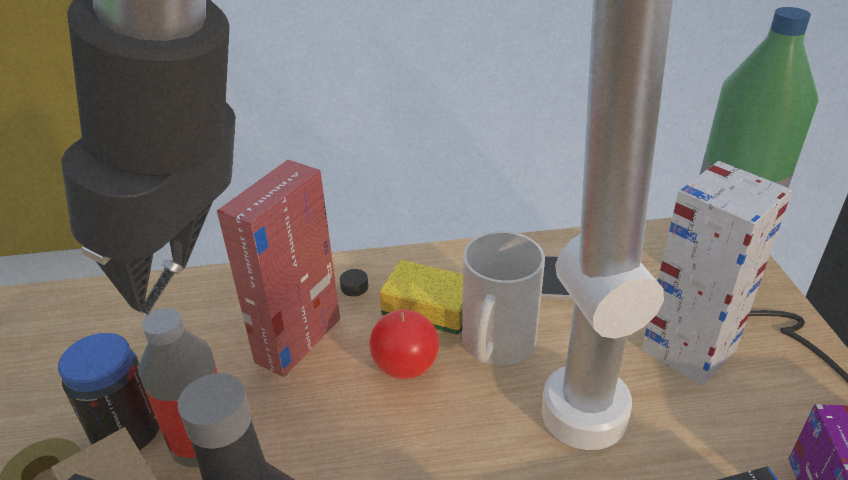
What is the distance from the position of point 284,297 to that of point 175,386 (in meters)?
0.14

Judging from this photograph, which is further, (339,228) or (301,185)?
(339,228)

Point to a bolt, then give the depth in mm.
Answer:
(161, 283), 450 mm

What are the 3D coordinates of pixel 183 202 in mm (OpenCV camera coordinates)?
(-126, -20, 376)

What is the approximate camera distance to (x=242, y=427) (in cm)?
32.9

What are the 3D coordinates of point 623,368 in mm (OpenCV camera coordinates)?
(203, 131, 730)

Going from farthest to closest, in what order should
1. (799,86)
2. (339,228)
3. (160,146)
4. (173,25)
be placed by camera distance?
(339,228) → (799,86) → (160,146) → (173,25)

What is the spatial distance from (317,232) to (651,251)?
422 mm

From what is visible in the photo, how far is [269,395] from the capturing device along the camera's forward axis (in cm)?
71.3

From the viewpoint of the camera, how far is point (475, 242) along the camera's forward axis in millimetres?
721

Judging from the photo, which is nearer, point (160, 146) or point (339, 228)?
point (160, 146)

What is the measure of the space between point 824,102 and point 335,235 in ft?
5.76

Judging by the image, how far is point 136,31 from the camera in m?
0.30

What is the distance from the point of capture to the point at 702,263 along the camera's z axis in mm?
641

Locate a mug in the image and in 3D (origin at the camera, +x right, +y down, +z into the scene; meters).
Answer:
[501,297], at (0.074, 0.055, 0.679)

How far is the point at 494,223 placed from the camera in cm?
195.0

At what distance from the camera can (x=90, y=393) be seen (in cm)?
60.3

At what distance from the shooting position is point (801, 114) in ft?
2.20

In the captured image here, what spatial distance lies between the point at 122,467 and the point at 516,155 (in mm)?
1802
